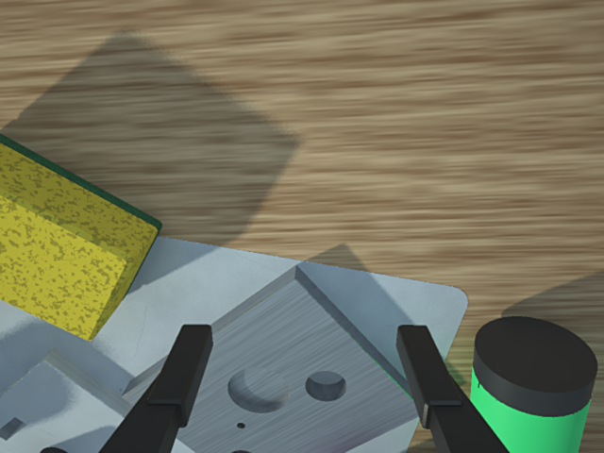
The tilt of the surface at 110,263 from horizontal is 0°.
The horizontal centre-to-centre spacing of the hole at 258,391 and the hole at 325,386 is 4 cm.
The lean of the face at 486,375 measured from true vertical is 20°.
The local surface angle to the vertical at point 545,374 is 0°.
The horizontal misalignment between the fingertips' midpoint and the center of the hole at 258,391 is 13 cm.
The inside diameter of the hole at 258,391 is 4 cm.
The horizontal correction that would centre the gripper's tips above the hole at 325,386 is 12 cm.
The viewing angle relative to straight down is 26°.
